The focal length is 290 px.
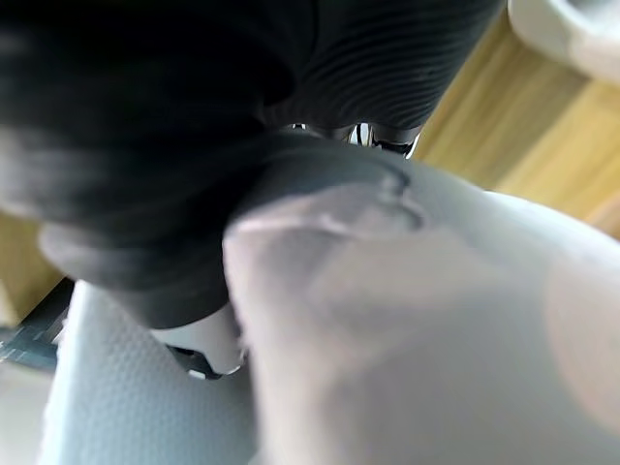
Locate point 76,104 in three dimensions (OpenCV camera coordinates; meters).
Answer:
(-0.029, -0.018, 0.037)

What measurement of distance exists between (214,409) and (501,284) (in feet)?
0.252

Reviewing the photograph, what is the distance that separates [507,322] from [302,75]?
65 millimetres

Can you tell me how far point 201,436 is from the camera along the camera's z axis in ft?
0.247

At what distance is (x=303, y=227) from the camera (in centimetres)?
6.9

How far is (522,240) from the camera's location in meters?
0.072

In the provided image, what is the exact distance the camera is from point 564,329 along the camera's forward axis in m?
0.060

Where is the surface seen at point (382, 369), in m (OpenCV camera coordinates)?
(0.016, 0.024, 0.057)

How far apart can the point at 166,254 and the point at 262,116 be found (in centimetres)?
3.3

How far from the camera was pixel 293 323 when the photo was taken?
0.204 feet

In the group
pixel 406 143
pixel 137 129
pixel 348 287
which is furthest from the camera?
pixel 406 143

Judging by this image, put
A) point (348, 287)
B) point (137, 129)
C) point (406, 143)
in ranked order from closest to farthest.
point (137, 129), point (348, 287), point (406, 143)

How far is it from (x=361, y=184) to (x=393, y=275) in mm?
24

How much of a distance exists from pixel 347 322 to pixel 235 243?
0.030m

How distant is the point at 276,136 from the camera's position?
0.074m

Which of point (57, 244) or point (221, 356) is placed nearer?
point (57, 244)

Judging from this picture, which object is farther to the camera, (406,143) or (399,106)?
(406,143)

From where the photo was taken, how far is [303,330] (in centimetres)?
6.1

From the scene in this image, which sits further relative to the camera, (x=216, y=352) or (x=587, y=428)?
(x=216, y=352)

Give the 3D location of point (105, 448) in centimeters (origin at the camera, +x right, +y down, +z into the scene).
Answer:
(-4.8, 5.0, 7.1)

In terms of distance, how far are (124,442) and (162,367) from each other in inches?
0.72

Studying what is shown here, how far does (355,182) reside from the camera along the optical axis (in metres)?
0.073

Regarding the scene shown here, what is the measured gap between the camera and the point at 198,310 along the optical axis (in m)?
0.068
